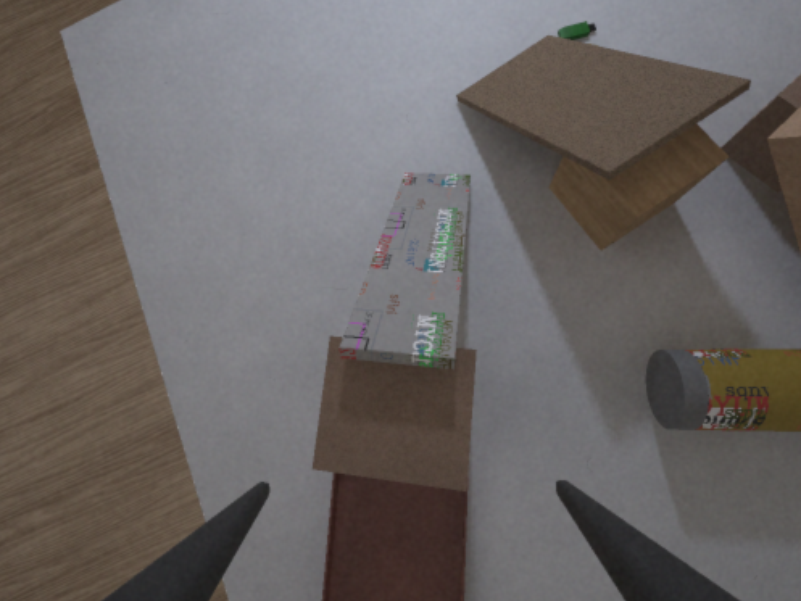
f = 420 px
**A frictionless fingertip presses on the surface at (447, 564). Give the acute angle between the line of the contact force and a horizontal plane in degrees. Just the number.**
90

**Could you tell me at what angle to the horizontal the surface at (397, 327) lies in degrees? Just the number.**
39

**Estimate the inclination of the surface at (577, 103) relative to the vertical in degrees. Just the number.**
59

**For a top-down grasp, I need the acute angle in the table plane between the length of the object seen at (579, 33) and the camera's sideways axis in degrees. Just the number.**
10

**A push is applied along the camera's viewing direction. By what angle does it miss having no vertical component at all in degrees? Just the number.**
76

